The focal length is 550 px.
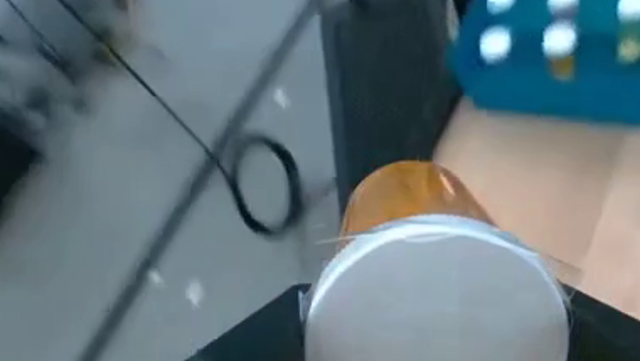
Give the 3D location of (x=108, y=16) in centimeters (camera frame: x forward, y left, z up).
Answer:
(274.2, 98.2, 76.8)

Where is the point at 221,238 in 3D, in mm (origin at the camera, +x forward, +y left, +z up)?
(1779, 308, -187)

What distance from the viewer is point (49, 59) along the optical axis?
2803mm

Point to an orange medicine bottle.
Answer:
(405,199)

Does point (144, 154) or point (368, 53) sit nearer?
point (368, 53)

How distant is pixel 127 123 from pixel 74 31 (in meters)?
0.841

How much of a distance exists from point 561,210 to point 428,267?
1.280 feet

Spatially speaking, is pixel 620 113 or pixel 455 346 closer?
pixel 455 346

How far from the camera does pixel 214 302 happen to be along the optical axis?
1.662m

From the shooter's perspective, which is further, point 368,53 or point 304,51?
point 304,51

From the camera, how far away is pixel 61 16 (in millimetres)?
2961

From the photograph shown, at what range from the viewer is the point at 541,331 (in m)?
0.081

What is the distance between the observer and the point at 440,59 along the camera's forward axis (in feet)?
3.045

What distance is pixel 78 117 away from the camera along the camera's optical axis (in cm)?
246.4

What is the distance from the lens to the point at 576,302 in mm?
89

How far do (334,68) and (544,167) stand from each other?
0.630 m

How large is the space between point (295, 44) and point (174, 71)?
544 millimetres

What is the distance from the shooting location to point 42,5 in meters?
3.092
